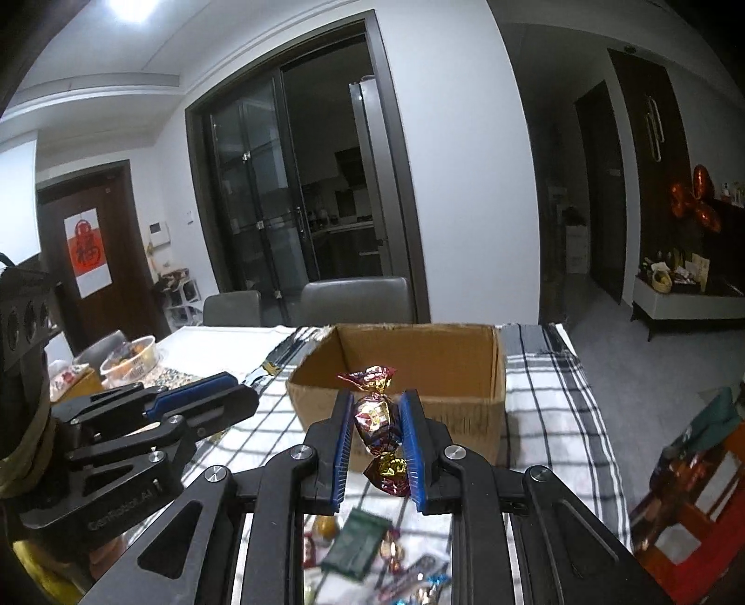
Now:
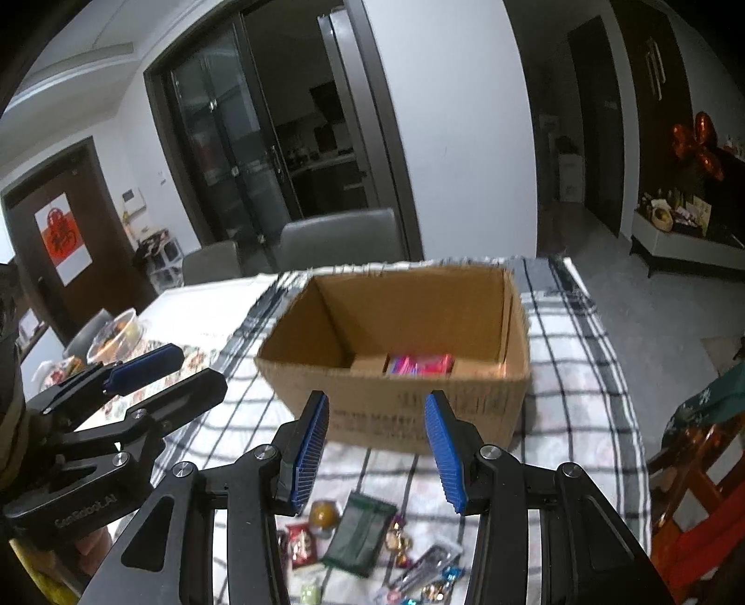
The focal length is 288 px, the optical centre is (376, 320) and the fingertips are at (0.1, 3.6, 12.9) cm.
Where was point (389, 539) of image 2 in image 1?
[383, 549]
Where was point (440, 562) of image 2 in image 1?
[429, 570]
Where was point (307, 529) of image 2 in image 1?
[309, 537]
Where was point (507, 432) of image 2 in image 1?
[489, 452]
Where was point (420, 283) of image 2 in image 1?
[424, 337]
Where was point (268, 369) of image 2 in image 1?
[296, 392]
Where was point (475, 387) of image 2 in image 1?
[461, 408]
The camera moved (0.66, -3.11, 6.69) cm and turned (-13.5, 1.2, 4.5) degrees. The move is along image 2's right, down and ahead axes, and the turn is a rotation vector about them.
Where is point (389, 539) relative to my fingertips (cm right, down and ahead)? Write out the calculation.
Same point in image 1: (383, 549)
Lens distortion: large, but it mostly cancels out here
Corrected for the turn = (383, 549) rotated by (13.5, -1.2, -4.5) degrees = (389, 453)
Disparity in y = 453 - 539 = -86 px
Pixels from centre = 453 - 320 = 133 px
Depth = (focal length × move down - pixels from centre × move ahead) / disparity = (288 × (-3.11) - 133 × 6.69) / (-86) = (-895.68 - 889.77) / (-86) = -1785.45 / (-86) = 20.8 cm
Right of the camera ≈ 1.1 cm
Down from the camera ≈ 20.2 cm
Offset = (right, down, depth) - fingertips = (1.1, 20.2, 20.8) - (0.1, 3.6, 12.9) = (1.0, 16.6, 7.9) cm
Between the fingers? no
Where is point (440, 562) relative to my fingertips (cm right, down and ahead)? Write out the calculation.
Same point in image 1: (429, 570)
Lens distortion: large, but it mostly cancels out here
Corrected for the turn = (429, 570) rotated by (13.5, -1.2, -4.5) degrees = (430, 465)
Disparity in y = 465 - 562 = -97 px
Pixels from centre = 465 - 320 = 145 px
Depth = (focal length × move down - pixels from centre × move ahead) / disparity = (288 × (-3.11) - 145 × 6.69) / (-97) = (-895.68 - 970.05) / (-97) = -1865.73 / (-97) = 19.2 cm
Right of the camera ≈ 5.9 cm
Down from the camera ≈ 22.6 cm
Offset = (right, down, depth) - fingertips = (5.9, 22.6, 19.2) - (0.1, 3.6, 12.9) = (5.8, 19.0, 6.3) cm
Between the fingers? no
